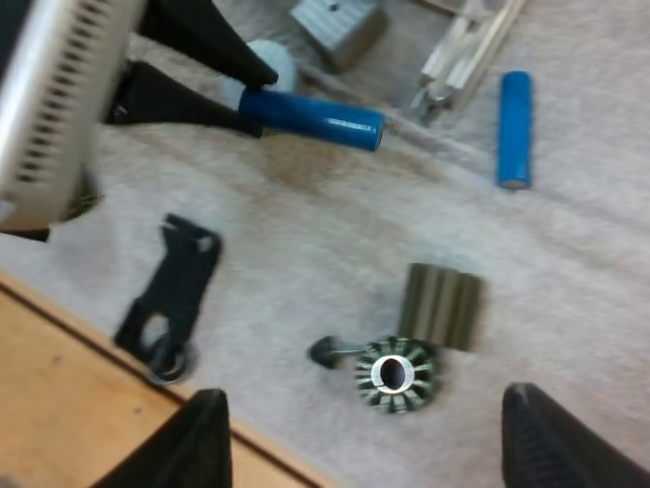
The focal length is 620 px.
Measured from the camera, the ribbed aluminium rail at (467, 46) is 353 millimeters away.
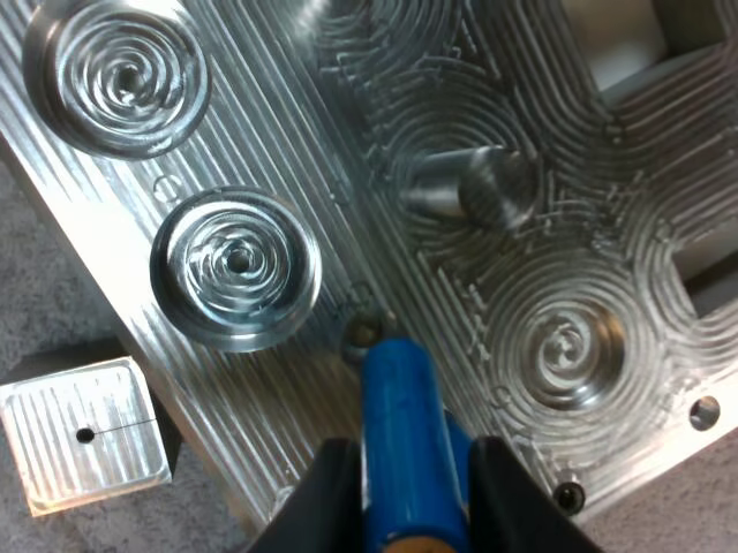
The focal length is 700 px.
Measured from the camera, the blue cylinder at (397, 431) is 119 millimeters away.
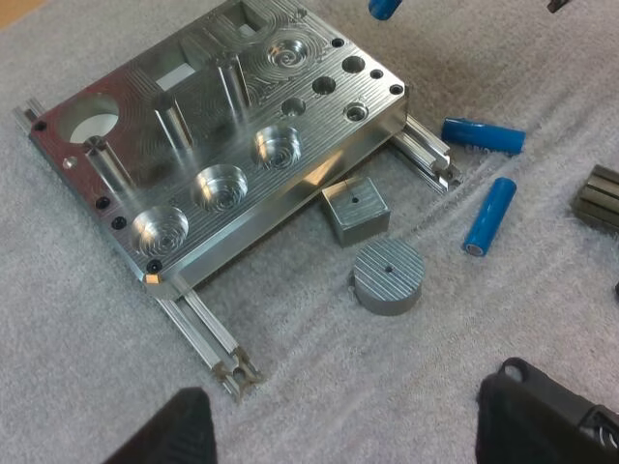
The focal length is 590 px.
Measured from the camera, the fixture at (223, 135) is 444 millimeters away.
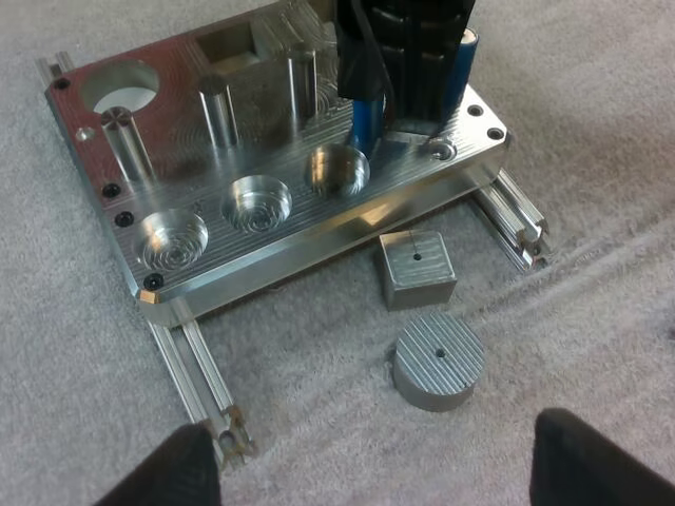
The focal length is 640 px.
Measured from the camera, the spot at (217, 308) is 398 millimeters away.
